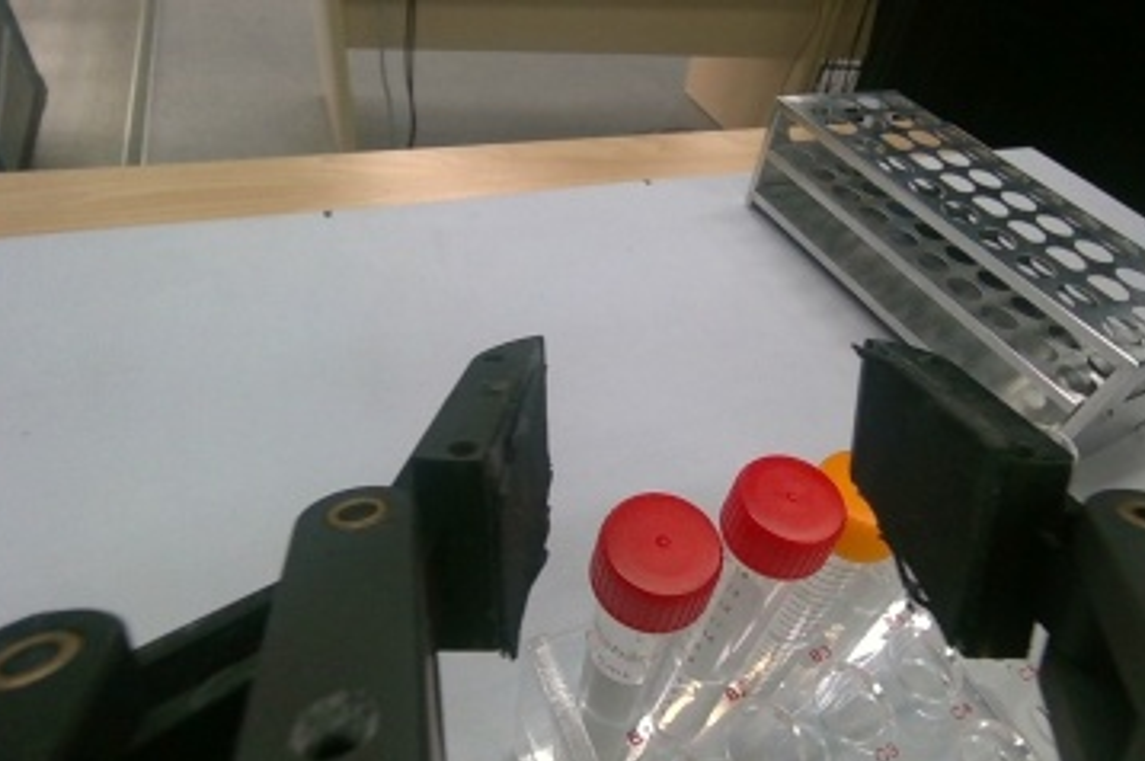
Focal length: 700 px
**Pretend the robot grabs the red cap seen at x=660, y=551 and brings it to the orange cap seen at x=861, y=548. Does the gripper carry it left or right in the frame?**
Right

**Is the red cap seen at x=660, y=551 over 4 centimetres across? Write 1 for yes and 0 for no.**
0

